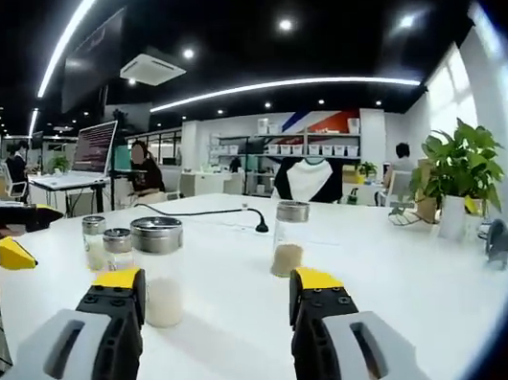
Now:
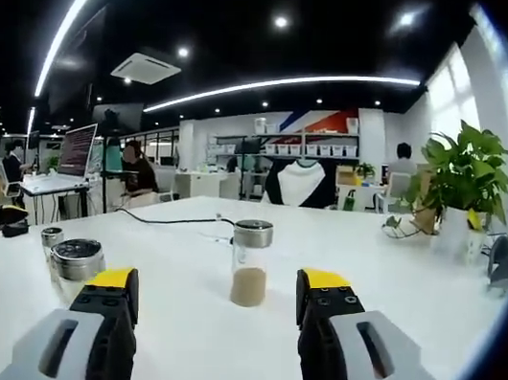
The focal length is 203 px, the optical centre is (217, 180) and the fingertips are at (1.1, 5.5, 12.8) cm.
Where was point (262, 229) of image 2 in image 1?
[303, 206]
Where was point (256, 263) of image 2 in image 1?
[292, 240]
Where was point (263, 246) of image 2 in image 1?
[302, 221]
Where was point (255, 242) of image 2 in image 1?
[295, 217]
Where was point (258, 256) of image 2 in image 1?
[294, 234]
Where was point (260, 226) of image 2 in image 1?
[300, 204]
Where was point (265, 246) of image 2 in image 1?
[304, 221]
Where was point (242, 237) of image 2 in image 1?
[285, 213]
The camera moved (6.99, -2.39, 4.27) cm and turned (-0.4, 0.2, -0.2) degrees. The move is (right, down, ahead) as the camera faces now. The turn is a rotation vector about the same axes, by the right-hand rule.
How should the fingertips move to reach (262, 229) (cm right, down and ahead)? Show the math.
In image 1: (303, 206)
Lens distortion: too large to triangulate
Estimated depth ~ 24.9 cm
Right of the camera ~ 5.6 cm
Down from the camera ~ 6.2 cm
From the fingertips = (right, down, depth) - fingertips = (5.6, 6.2, 24.9) - (1.1, 5.5, 12.8) = (4.5, 0.7, 12.1) cm
Between the fingers? no
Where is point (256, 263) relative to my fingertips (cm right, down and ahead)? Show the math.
In image 1: (292, 240)
Lens distortion: too large to triangulate
Estimated depth ~ 25.0 cm
Right of the camera ~ 5.1 cm
Down from the camera ~ 11.1 cm
From the fingertips = (right, down, depth) - fingertips = (5.1, 11.1, 25.0) - (1.1, 5.5, 12.8) = (4.0, 5.6, 12.2) cm
Between the fingers? no
